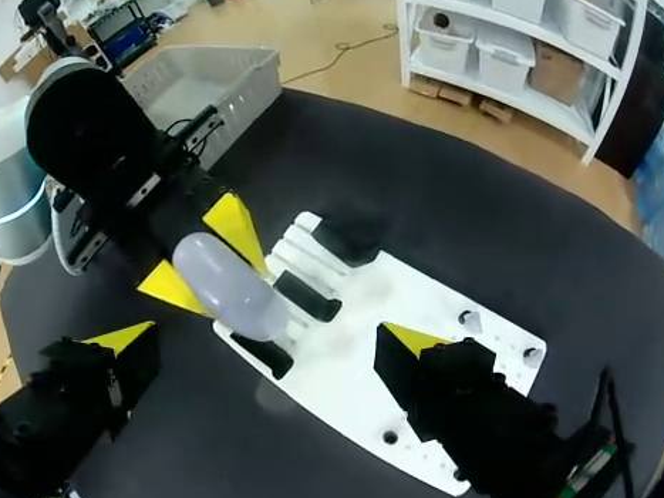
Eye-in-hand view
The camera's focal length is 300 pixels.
Operator: Need to know the nearer one: the spot at pixel 66,211 or the pale earbud case at 222,286. Tell me briefly.
Robot: Going with the pale earbud case at 222,286.
Operator: dist the spot at pixel 66,211 to the pale earbud case at 222,286? Tell me briefly.
Robot: Close to 52.2 centimetres.
Operator: What's the distance from my viewpoint to the spot at pixel 158,78? Tell me briefly.
Robot: 48.7 centimetres, roughly.
